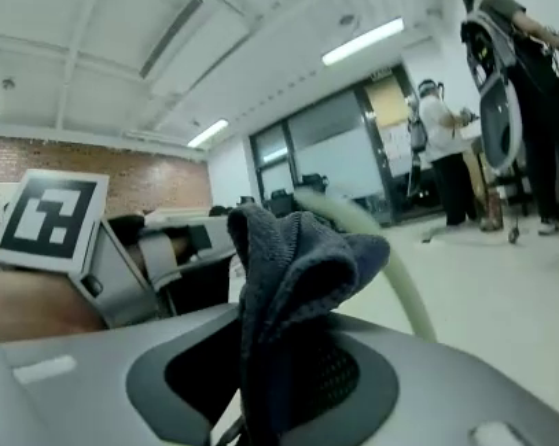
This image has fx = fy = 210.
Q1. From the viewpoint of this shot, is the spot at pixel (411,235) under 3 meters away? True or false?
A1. True.

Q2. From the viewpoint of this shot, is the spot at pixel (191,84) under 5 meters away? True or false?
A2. True.

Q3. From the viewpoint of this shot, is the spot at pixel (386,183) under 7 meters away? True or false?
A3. True.

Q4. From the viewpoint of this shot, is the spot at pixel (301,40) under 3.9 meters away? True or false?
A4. True.

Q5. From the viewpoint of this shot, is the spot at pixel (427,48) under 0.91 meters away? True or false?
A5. False.

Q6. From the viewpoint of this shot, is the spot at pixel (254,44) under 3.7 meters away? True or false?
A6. True.

